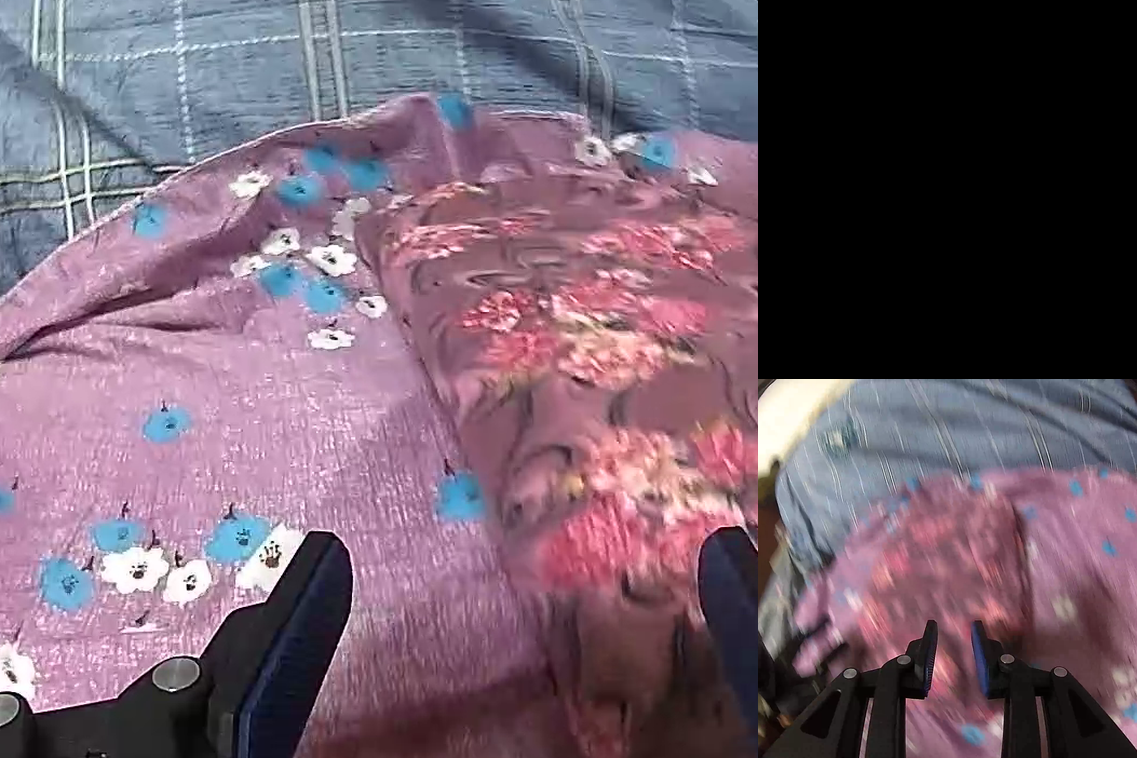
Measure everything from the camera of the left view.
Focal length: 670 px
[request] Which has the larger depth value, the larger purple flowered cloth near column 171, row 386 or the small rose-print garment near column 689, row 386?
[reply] The farther one is the larger purple flowered cloth.
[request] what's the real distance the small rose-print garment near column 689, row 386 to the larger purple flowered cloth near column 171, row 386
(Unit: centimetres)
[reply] My estimate is 22.6 cm.
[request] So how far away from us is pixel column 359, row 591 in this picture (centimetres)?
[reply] Around 20.4 cm.
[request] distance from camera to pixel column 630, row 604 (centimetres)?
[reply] It's 14.6 cm away.
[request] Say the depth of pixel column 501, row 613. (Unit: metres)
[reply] 0.190 m or so.
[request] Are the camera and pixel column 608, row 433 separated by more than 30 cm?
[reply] No.
